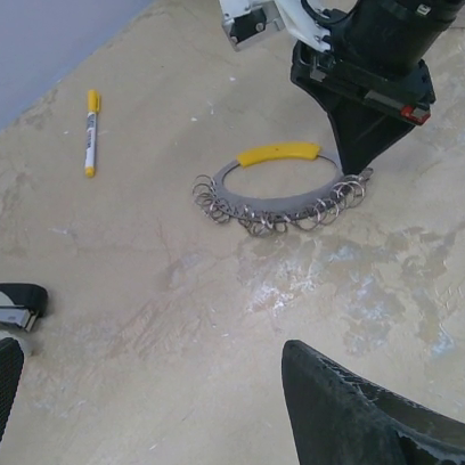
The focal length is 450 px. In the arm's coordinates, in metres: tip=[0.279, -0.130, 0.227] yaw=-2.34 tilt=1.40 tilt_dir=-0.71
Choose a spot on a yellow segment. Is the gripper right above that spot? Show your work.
Yellow segment: at (282, 151)
Where the gripper would land: (248, 459)
Offset right in the image ≈ 0.060 m
Offset up in the image ≈ 0.280 m
Image right, in the arm's axes = (cos(yaw), sin(yaw)) = (cos(-2.34), sin(-2.34)) = (-0.696, -0.718)
Image up, in the arm's axes = (-sin(yaw), cos(yaw)) = (0.718, -0.696)
Move = offset right · image right + offset up · image up = 0.060 · (-0.696, -0.718) + 0.280 · (0.718, -0.696) = (0.159, -0.238) m
Target = tip + move = (0.279, -0.130) + (0.159, -0.238) = (0.438, -0.368) m
Distance to move = √(0.159² + (-0.238)²) = 0.286 m
Lined up (within 0.02 m)? 0.286 ≥ 0.02, so no
